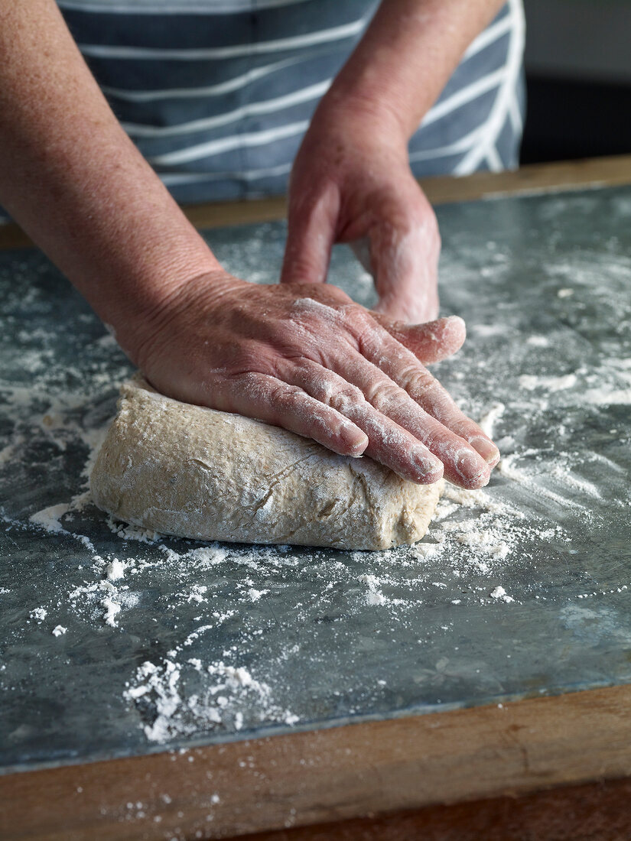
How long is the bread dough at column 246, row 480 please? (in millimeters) around 175 mm
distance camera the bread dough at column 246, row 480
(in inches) around 24.8 in
